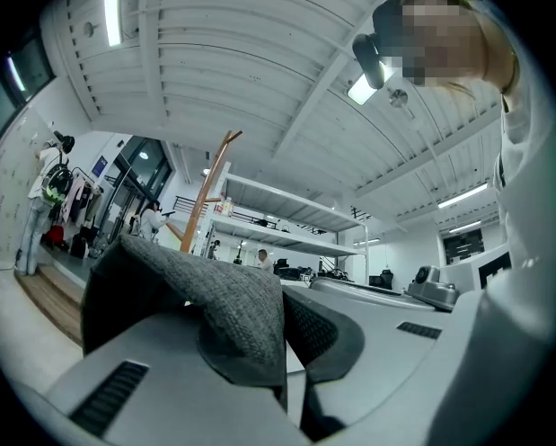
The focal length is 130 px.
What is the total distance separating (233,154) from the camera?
1.897m

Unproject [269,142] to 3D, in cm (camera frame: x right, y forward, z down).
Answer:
(-12.1, 191.7, -125.2)

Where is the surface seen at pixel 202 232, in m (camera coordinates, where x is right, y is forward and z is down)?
(-0.571, 0.946, 0.073)

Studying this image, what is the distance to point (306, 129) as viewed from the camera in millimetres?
1638

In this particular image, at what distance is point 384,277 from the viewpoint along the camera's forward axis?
407.8cm

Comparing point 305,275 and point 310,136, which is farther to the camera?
point 310,136

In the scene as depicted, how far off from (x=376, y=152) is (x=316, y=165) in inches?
40.50

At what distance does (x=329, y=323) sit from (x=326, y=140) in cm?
221.6

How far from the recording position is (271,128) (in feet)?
5.493

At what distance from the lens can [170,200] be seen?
582.4 centimetres

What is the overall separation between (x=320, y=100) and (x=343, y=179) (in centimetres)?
160.9

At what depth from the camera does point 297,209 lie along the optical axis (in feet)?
5.421

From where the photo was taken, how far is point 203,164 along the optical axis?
5390mm

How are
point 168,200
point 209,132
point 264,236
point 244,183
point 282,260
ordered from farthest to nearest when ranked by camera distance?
point 168,200
point 282,260
point 209,132
point 264,236
point 244,183

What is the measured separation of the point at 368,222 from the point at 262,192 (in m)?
4.786

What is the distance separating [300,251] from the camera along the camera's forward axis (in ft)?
6.409

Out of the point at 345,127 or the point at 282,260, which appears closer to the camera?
the point at 345,127

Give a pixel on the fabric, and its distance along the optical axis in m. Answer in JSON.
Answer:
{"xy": [224, 297], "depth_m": 0.067}
